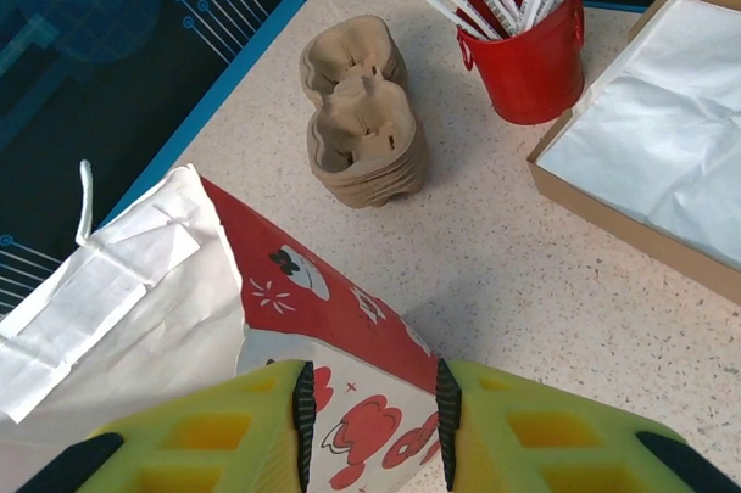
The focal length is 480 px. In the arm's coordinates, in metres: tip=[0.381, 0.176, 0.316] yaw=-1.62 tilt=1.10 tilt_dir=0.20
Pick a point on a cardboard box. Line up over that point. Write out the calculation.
Cardboard box: at (719, 276)
Where the gripper would land: (569, 477)
Error right in the picture ~ 0.121 m
Error up in the picture ~ 0.107 m
Picture right, in the arm's axes = (cos(yaw), sin(yaw)) = (cos(-1.62), sin(-1.62)) = (-0.049, -0.999)
Picture up, in the arm's axes = (-sin(yaw), cos(yaw)) = (0.999, -0.049)
Move = error right * picture right + error up * picture up = 0.121 * (-0.049, -0.999) + 0.107 * (0.999, -0.049) = (0.101, -0.126) m
Target = tip + move = (0.381, 0.176) + (0.101, -0.126) = (0.482, 0.050) m
Distance to move = sqrt(0.101**2 + (-0.126)**2) = 0.161 m
Lined up already (within 0.02 m)? 0.161 >= 0.02, so no
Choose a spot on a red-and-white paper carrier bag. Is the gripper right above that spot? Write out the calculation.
Red-and-white paper carrier bag: at (190, 292)
Where the gripper would land: (569, 477)
Error right in the picture ~ -0.185 m
Error up in the picture ~ 0.098 m
Picture right, in the arm's axes = (cos(yaw), sin(yaw)) = (cos(-1.62), sin(-1.62)) = (-0.049, -0.999)
Picture up, in the arm's axes = (-sin(yaw), cos(yaw)) = (0.999, -0.049)
Move = error right * picture right + error up * picture up = -0.185 * (-0.049, -0.999) + 0.098 * (0.999, -0.049) = (0.107, 0.180) m
Target = tip + move = (0.381, 0.176) + (0.107, 0.180) = (0.488, 0.356) m
Distance to move = sqrt(0.107**2 + 0.180**2) = 0.209 m
Lined up (within 0.02 m)? 0.209 >= 0.02, so no
